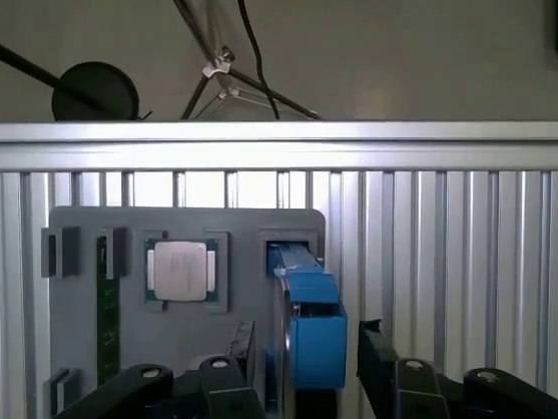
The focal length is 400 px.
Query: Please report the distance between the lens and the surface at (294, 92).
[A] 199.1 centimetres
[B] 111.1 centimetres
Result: [B] 111.1 centimetres
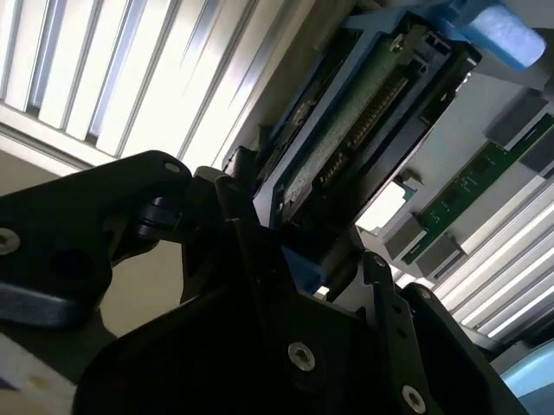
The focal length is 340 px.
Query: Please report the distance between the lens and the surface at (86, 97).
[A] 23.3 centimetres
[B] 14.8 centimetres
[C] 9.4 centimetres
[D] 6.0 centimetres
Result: [A] 23.3 centimetres
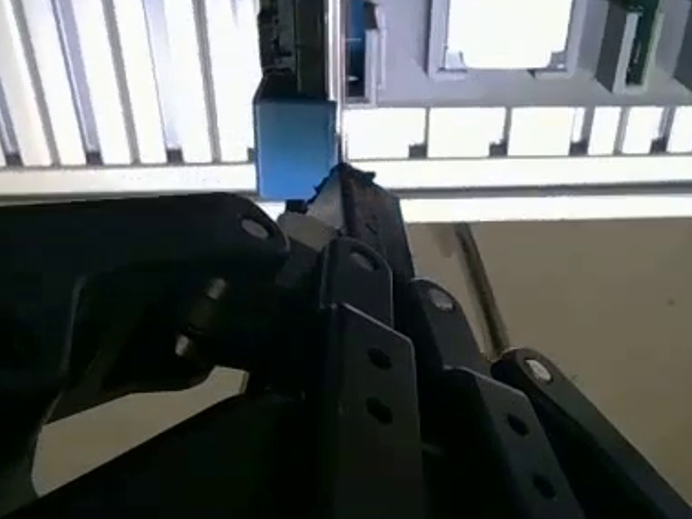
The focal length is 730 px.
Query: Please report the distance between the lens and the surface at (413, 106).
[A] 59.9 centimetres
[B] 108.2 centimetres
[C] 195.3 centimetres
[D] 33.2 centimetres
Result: [D] 33.2 centimetres
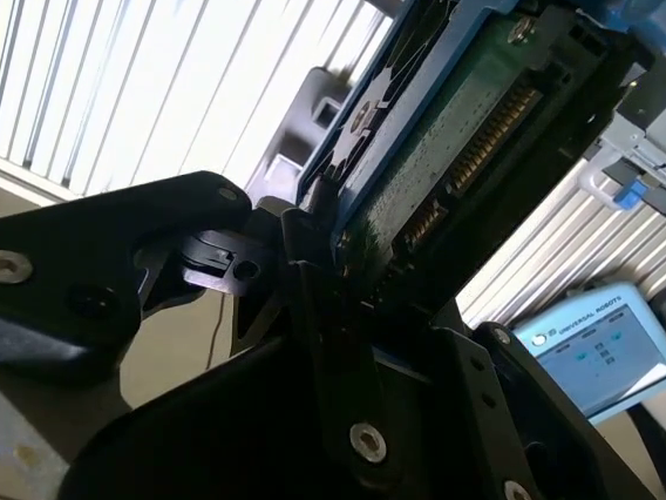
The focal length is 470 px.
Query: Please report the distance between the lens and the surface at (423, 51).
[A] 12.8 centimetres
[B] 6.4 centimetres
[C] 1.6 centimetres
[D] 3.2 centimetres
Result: [A] 12.8 centimetres
